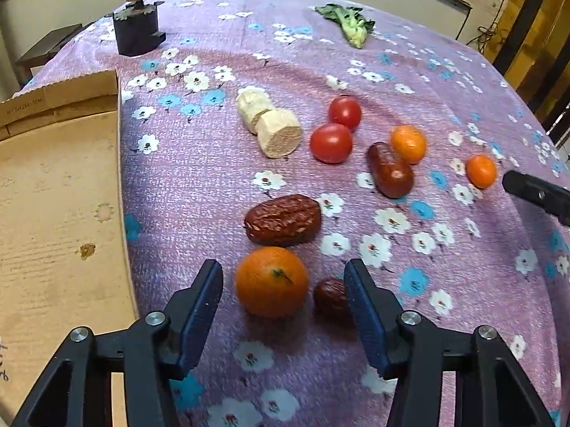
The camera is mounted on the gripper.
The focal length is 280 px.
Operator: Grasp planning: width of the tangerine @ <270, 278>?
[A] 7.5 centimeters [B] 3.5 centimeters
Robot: B
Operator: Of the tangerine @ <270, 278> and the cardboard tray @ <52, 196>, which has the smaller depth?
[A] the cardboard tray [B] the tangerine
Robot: B
